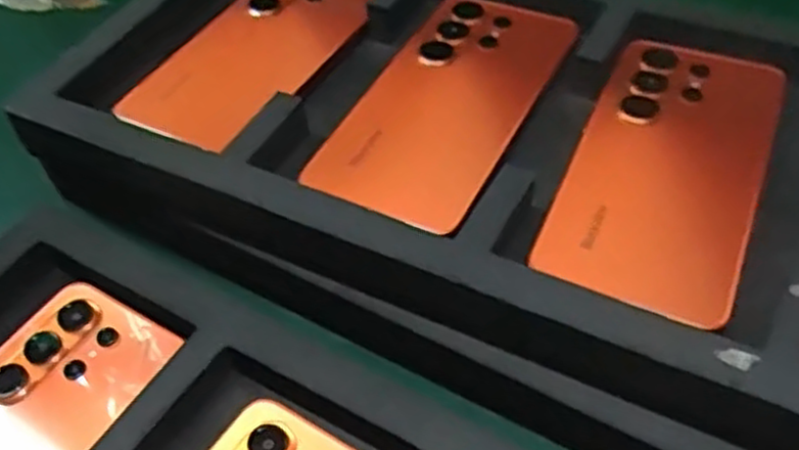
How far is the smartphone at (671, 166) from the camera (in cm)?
33.9
